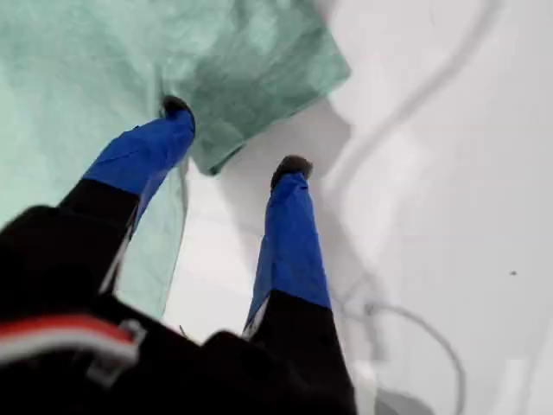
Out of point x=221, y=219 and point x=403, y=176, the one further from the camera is point x=221, y=219.
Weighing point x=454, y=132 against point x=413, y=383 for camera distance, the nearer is point x=454, y=132.
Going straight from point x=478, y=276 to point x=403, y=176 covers 0.07 m.
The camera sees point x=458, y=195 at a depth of 0.23 m.
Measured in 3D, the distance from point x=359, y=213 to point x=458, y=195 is 0.06 m.
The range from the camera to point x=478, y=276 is 0.24 m.
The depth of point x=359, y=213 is 0.26 m.
